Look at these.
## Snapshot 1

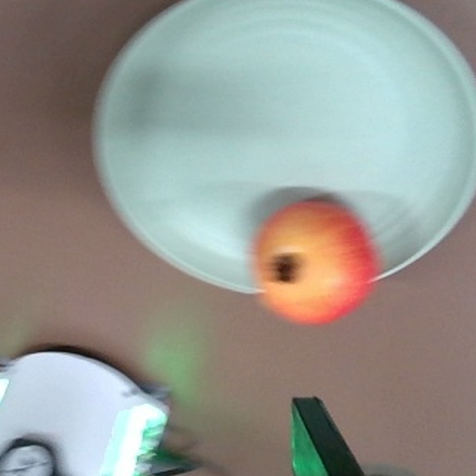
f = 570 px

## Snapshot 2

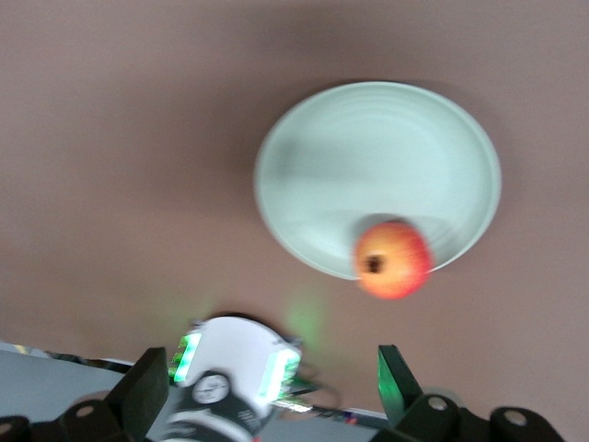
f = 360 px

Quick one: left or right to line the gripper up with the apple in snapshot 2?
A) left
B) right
B) right
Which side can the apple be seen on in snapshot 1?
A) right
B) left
A) right
